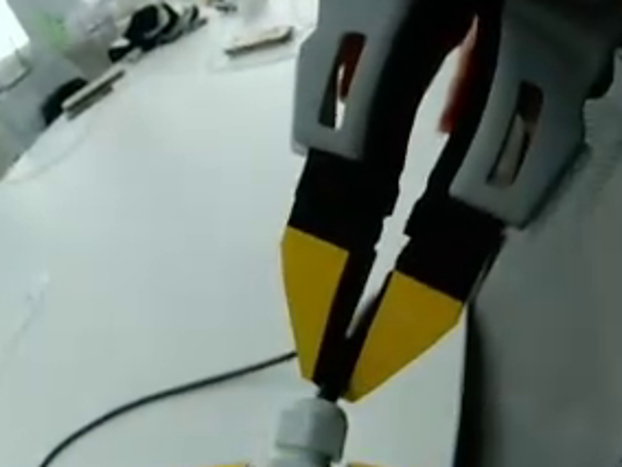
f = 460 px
Which of the point at (165,288) and the point at (412,411) is at the greater distance from the camera?
A: the point at (412,411) B: the point at (165,288)
B
Tell me the distance from the viewpoint to the point at (546,47).
A: 9.1 centimetres B: 16.0 centimetres
A
What depth does the camera see the point at (491,358) at?
A: 56.3 centimetres B: 18.0 centimetres C: 31.8 centimetres D: 99.7 centimetres
C
Of the point at (108,62) and the point at (301,202), which lies nearer to the camera?
A: the point at (301,202) B: the point at (108,62)
A
